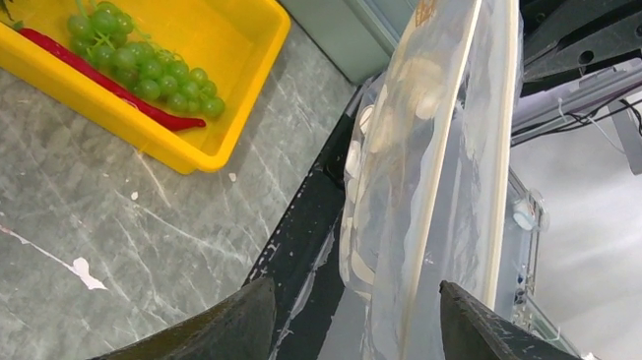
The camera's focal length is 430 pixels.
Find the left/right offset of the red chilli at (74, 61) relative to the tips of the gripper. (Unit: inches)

left: 9.8 inches

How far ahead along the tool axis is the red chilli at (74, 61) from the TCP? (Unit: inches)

approximately 10.1 inches

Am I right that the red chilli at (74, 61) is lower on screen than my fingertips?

no

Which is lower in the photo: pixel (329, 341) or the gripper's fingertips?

pixel (329, 341)

